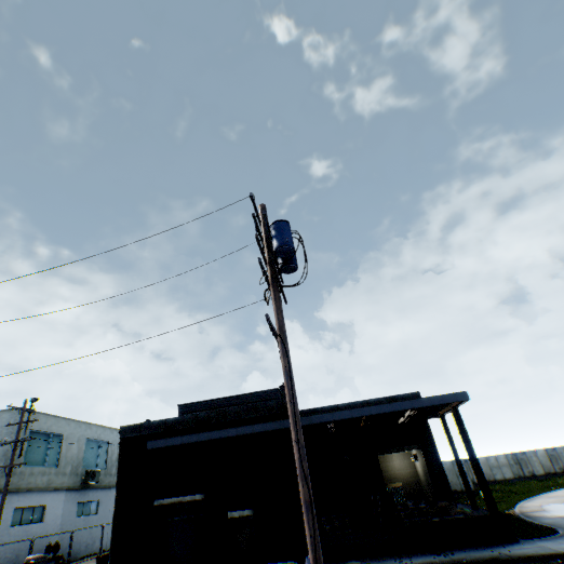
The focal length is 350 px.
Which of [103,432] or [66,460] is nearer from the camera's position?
[66,460]

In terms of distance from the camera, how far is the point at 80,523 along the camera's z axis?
90.4 feet

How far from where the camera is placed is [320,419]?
1718cm

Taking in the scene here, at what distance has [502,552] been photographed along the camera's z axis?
13.9m

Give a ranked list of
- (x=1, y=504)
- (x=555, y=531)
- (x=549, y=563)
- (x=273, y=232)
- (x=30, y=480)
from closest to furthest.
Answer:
(x=273, y=232) < (x=549, y=563) < (x=555, y=531) < (x=1, y=504) < (x=30, y=480)

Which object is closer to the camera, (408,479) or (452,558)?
(452,558)

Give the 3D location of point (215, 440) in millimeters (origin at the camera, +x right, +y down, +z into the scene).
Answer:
(-3691, 8702, 18700)

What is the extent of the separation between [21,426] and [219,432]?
14.2 meters

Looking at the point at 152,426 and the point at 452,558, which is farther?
the point at 152,426

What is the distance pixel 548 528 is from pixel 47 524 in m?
30.9

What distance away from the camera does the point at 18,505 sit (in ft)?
73.7

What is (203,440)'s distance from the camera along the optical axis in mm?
17467

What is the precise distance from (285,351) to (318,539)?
10.8ft

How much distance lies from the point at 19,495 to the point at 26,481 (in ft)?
2.74

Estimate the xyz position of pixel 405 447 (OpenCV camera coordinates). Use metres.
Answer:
(7.12, 9.78, 20.76)

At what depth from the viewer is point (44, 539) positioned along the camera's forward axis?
78.6 ft

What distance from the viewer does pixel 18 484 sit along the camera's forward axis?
2259cm

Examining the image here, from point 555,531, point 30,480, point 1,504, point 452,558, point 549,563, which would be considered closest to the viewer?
point 549,563

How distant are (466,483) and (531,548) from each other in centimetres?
487

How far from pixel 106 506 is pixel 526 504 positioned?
113 feet

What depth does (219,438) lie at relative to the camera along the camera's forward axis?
17.4m

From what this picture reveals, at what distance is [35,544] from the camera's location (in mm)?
23134

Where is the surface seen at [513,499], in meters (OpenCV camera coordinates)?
(19.17, 18.30, 30.25)
